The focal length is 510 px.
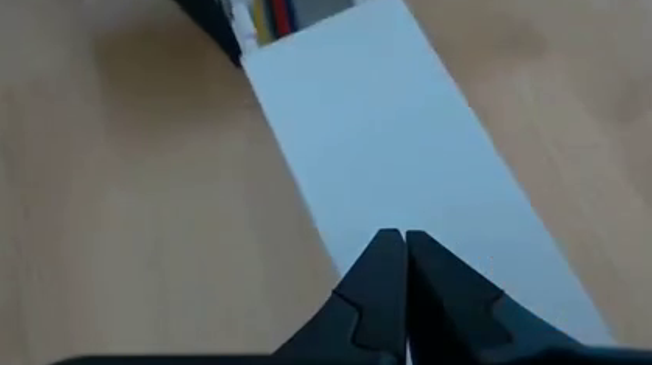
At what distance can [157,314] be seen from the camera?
18.0cm

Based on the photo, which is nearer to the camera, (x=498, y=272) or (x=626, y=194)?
(x=498, y=272)

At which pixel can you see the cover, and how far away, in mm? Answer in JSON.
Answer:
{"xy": [389, 117], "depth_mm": 137}

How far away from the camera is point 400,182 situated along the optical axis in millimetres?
131

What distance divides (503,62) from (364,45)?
2.91 inches

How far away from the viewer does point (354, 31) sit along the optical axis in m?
0.147

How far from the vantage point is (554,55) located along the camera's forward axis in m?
0.190

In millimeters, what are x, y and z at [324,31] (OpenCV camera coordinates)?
(0, -44, 149)

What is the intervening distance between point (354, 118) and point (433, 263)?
6.2 cm

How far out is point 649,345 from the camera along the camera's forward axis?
0.510ft

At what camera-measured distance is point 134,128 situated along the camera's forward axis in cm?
20.4

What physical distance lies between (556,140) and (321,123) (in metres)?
0.094

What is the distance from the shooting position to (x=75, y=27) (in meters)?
0.223

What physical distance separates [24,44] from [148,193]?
0.309 ft

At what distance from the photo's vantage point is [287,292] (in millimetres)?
176

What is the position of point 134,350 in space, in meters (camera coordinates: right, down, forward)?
(-0.064, 0.057, 0.177)

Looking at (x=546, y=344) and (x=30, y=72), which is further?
(x=30, y=72)

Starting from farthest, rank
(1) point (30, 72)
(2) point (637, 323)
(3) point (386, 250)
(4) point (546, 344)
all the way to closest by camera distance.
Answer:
(1) point (30, 72)
(2) point (637, 323)
(3) point (386, 250)
(4) point (546, 344)
